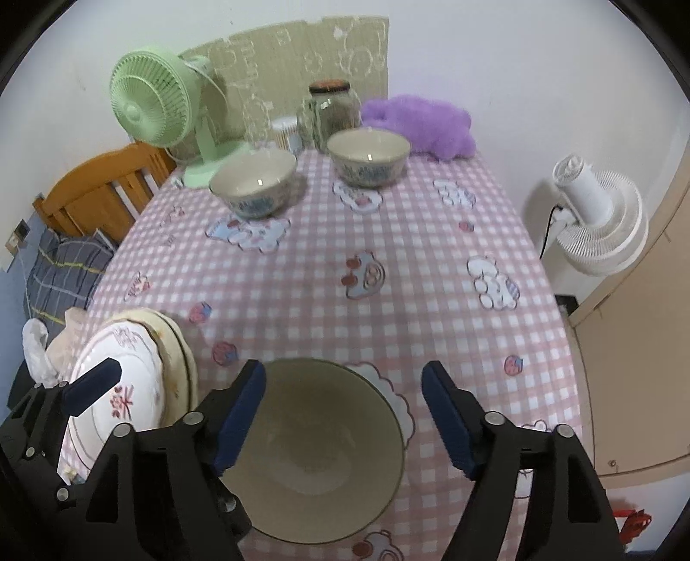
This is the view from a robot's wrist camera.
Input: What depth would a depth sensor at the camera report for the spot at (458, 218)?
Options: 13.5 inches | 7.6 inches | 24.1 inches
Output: 13.5 inches
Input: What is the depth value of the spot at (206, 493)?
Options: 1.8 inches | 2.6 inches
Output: 1.8 inches
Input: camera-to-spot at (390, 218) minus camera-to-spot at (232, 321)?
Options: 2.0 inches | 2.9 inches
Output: 2.9 inches
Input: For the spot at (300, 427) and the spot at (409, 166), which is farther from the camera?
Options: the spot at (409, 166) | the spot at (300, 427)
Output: the spot at (409, 166)
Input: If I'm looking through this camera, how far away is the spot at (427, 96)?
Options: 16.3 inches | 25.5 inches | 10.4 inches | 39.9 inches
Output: 16.3 inches
